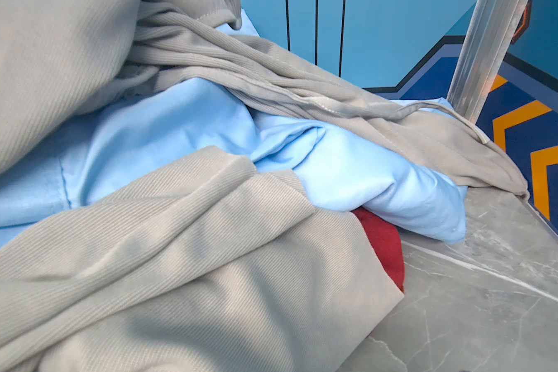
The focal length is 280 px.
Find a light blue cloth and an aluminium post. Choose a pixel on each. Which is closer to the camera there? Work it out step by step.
Light blue cloth: at (358, 176), depth ≈ 16.0 cm
Aluminium post: at (482, 51), depth ≈ 39.3 cm
Comparison: 16.0 < 39.3
Answer: light blue cloth
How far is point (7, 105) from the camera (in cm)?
10.1
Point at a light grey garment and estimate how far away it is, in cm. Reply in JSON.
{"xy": [169, 297], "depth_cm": 9.7}
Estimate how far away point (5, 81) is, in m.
0.101
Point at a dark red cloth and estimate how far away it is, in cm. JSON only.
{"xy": [384, 245], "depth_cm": 19.1}
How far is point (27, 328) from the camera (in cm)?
8.0
